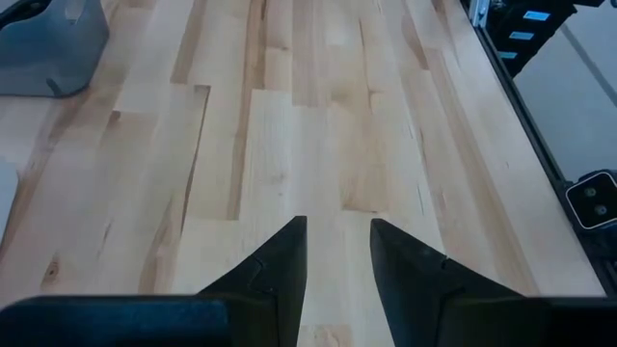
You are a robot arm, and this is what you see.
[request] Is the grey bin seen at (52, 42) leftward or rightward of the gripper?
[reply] Left!
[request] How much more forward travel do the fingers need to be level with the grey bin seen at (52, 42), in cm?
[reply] About 19.0 cm along the axis.
